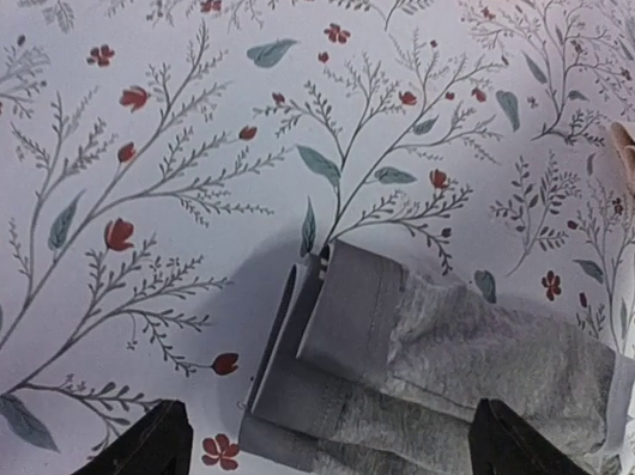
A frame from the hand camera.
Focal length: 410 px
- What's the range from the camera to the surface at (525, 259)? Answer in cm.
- 21.3 cm.
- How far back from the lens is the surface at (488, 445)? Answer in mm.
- About 83 mm.
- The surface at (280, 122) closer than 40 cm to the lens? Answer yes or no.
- yes
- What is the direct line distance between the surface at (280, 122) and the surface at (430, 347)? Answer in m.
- About 0.131 m.
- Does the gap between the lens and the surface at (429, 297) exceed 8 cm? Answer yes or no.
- yes
